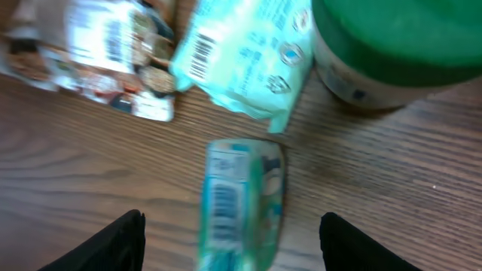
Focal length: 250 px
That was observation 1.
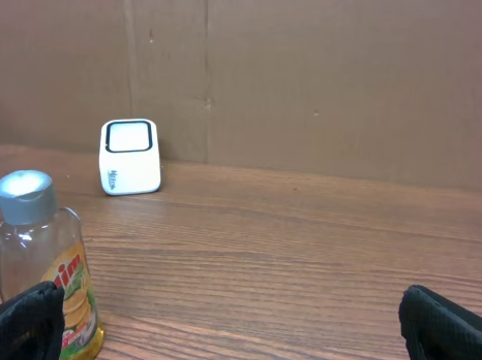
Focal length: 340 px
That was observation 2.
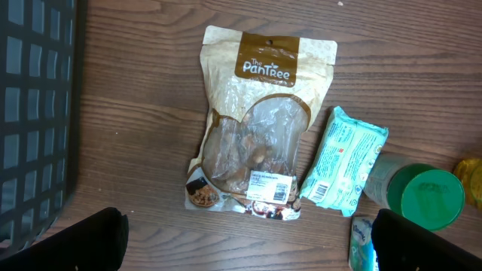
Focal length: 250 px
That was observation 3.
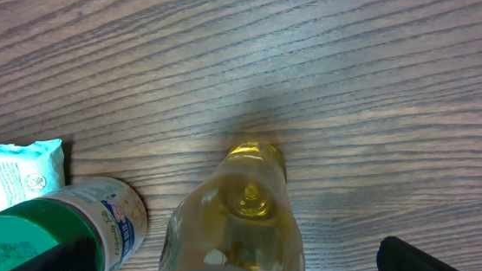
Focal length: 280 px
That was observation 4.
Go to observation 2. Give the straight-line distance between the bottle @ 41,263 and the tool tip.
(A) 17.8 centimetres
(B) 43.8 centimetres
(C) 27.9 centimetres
(A) 17.8 centimetres
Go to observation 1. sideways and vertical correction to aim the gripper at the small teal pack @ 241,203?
0.1 centimetres to the right, then 0.2 centimetres up.
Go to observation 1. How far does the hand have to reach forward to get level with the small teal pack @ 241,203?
1.0 centimetres.
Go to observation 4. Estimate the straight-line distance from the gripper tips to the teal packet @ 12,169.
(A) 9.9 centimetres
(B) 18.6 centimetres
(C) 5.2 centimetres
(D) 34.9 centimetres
(B) 18.6 centimetres
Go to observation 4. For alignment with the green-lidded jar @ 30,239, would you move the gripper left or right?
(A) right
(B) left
(B) left
